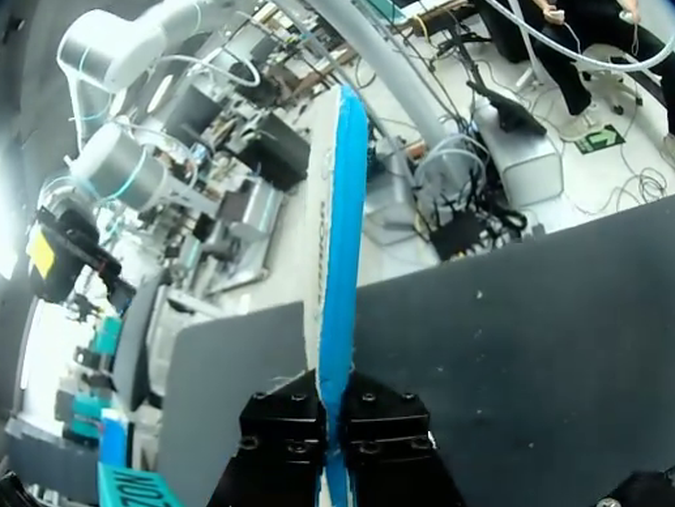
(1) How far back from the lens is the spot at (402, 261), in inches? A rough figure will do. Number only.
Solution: 43
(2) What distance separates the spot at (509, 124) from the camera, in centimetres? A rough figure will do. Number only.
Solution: 73
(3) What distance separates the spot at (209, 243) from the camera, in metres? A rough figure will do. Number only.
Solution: 2.11
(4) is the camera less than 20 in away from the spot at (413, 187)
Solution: no
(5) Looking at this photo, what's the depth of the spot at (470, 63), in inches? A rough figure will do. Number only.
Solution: 31
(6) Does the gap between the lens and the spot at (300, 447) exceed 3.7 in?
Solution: no
